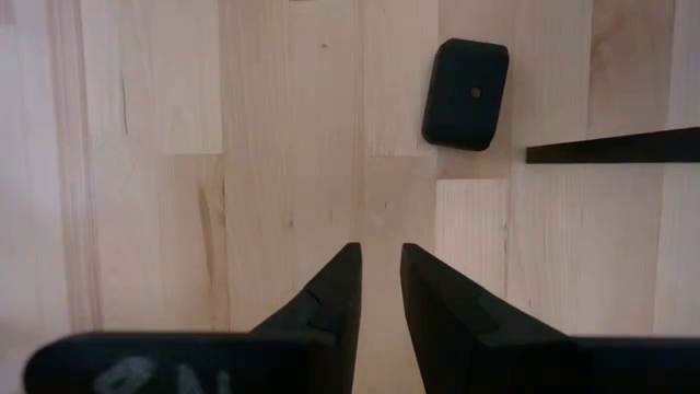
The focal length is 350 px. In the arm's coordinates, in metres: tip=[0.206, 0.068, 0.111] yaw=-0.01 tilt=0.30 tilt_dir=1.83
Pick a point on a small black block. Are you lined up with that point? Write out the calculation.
Small black block: at (470, 67)
Going straight down, the gripper lands at: (379, 211)
Error right in the picture ≈ 0.051 m
Error up in the picture ≈ 0.087 m
Picture right, in the arm's axes = (cos(yaw), sin(yaw)) = (cos(-0.01), sin(-0.01)) = (1.000, -0.010)
Picture up, in the arm's axes = (-sin(yaw), cos(yaw)) = (0.010, 1.000)
Move = error right × picture right + error up × picture up = 0.051 × (1.000, -0.010) + 0.087 × (0.010, 1.000) = (0.052, 0.086) m
Goal = tip + move = (0.206, 0.068) + (0.052, 0.086) = (0.258, 0.154) m
Length of the move = √(0.052² + 0.086²) = 0.100 m
Lined up (within 0.02 m)? 0.100 ≥ 0.02, so no
